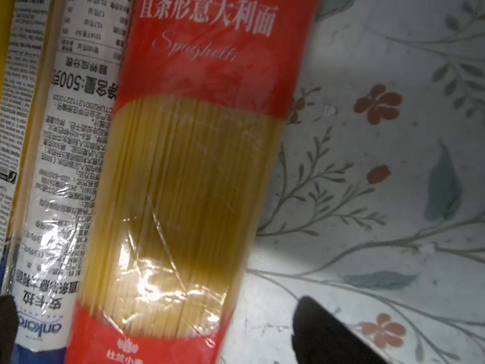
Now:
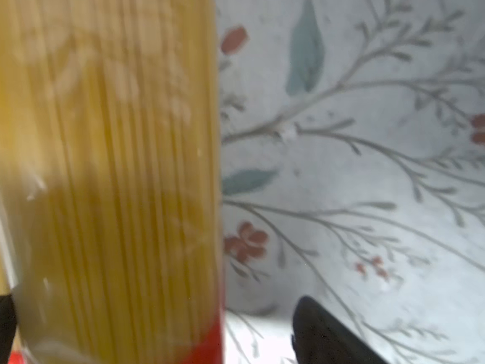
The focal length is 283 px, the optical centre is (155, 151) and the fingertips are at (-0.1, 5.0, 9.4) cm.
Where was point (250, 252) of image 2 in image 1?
[387, 340]
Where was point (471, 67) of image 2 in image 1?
out of view
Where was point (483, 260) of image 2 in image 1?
out of view
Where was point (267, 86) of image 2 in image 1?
[407, 210]
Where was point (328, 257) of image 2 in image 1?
[470, 363]
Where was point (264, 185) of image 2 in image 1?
[402, 286]
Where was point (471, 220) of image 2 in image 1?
out of view
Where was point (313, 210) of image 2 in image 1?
[453, 318]
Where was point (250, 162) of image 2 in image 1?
[390, 265]
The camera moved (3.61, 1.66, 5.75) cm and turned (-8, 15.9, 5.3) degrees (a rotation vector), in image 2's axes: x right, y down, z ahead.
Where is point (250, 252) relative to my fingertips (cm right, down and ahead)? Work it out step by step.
Match in image 1: (387, 340)
Lens distortion: small
Without the rotation = (387, 340) rotated by (8, -15.9, -5.3) degrees = (278, 250)
Parallax in x = 278 − 250 = 28 px
Pixels from centre = 278 − 155 = 123 px
Depth = (focal length × move right − pixels from centre × move ahead) / parallax = (283 × 3.61 − 123 × 5.75) / 28 = (1021.63 − 707.25) / 28 = 314.38 / 28 = 11.2 cm
Right of the camera ≈ 3.8 cm
Down from the camera ≈ 3.7 cm
Offset = (right, down, depth) − fingertips = (3.8, 3.7, 11.2) − (-0.1, 5.0, 9.4) = (3.9, -1.3, 1.8) cm
If I closed now, would that point be between the fingertips? no
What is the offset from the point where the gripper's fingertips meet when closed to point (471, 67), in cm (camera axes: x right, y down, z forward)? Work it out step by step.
Match in image 1: out of view, so can't triangulate
Depth ≈ 9.1 cm
Right of the camera ≈ 10.3 cm
Down from the camera ≈ -2.5 cm
Offset = (right, down, depth) − fingertips = (10.3, -2.5, 9.1) − (-0.1, 5.0, 9.4) = (10.4, -7.5, -0.3) cm
If I closed now, would that point be between the fingertips? no
